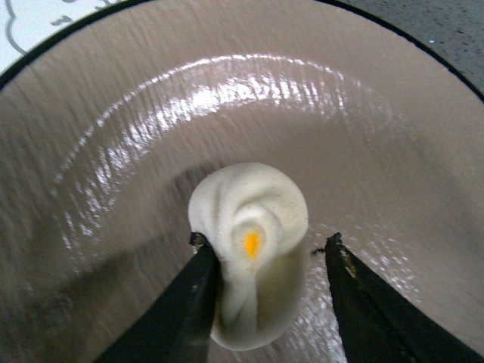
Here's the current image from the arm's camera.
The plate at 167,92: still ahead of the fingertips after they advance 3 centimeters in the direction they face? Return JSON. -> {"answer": true}
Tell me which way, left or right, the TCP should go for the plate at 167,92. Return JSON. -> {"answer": "left"}
